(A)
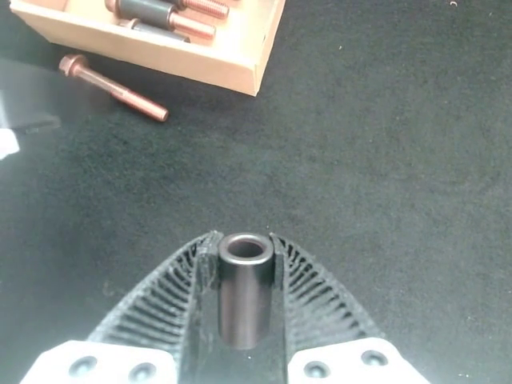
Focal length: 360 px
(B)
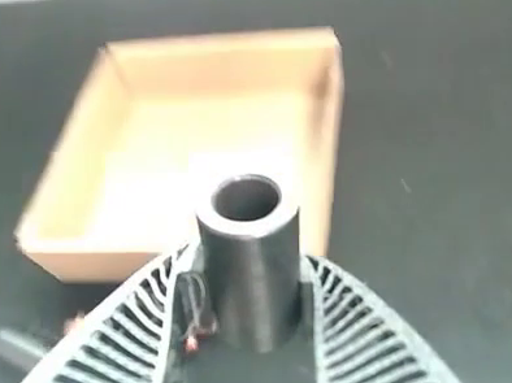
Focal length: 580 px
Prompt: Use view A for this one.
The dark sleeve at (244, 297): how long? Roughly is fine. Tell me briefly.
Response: About 4 cm, I think.

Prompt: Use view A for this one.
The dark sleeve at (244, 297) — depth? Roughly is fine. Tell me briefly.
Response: Somewhere near 12 cm.

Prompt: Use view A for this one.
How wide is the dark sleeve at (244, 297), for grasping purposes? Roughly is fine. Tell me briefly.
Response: Something like 2 cm.

